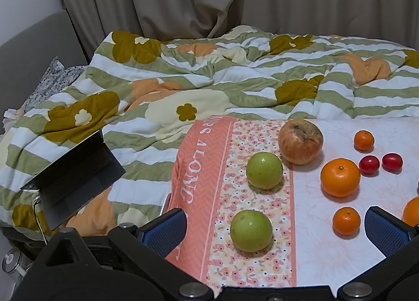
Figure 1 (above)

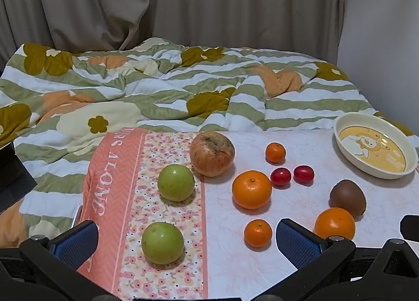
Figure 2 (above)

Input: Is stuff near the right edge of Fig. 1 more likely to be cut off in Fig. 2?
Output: No.
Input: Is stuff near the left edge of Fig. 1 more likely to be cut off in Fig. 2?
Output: Yes.
